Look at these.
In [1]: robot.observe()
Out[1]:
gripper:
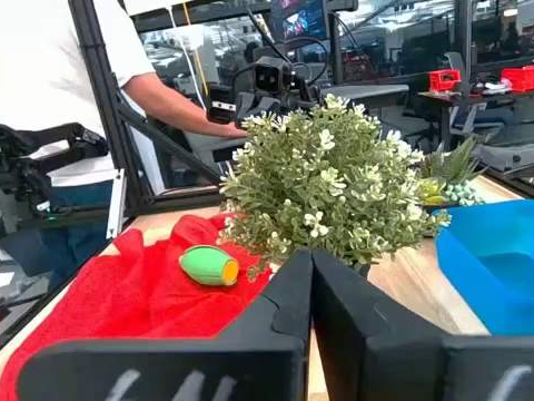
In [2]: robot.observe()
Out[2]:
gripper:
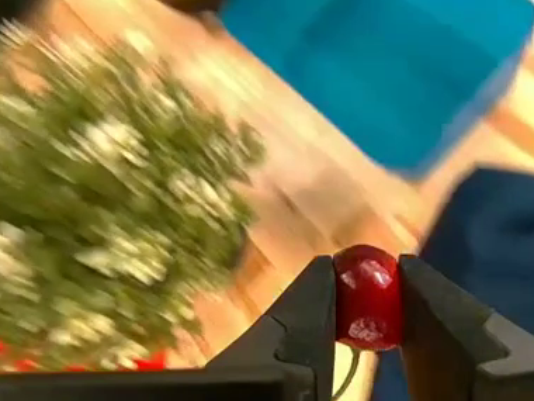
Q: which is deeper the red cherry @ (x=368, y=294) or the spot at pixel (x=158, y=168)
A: the spot at pixel (x=158, y=168)
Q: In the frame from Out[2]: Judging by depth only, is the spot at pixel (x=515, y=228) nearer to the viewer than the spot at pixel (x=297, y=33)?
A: yes
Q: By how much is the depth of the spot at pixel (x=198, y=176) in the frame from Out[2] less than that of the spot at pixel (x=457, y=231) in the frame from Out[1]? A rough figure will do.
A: 0.2m
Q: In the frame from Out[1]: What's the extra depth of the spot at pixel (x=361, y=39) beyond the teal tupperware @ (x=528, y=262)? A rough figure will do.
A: 2.8m
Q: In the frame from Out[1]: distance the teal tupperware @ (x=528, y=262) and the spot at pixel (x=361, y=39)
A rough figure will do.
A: 3.2m
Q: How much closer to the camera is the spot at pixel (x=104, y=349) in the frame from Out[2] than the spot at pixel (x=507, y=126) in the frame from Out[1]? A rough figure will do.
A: 3.1m
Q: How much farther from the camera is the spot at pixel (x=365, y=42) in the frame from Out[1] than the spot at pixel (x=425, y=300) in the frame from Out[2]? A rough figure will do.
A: 3.1m
